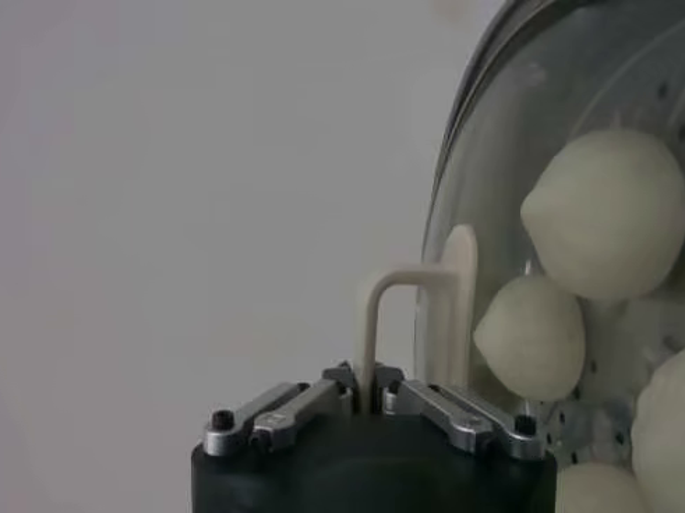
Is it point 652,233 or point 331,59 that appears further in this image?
point 331,59

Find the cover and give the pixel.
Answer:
(454, 314)

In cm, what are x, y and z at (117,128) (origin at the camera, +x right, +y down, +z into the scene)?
(-25.0, -14.2, 51.0)

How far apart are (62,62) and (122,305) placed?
27.8cm

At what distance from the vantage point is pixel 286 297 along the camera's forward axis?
53.0 cm

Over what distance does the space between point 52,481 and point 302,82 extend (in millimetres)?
529

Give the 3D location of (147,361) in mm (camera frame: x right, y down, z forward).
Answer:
(-221, 119, 517)

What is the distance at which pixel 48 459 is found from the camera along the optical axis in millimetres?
507

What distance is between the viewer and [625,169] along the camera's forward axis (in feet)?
0.594

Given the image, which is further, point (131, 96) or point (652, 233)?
point (131, 96)

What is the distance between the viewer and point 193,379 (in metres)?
0.520

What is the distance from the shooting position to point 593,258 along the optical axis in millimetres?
190

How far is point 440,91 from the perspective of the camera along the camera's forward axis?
54.1cm

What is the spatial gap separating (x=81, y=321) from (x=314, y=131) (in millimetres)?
339

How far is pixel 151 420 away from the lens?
1.690 ft

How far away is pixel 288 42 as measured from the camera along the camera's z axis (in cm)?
52.5

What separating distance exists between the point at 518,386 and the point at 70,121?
52.3 centimetres
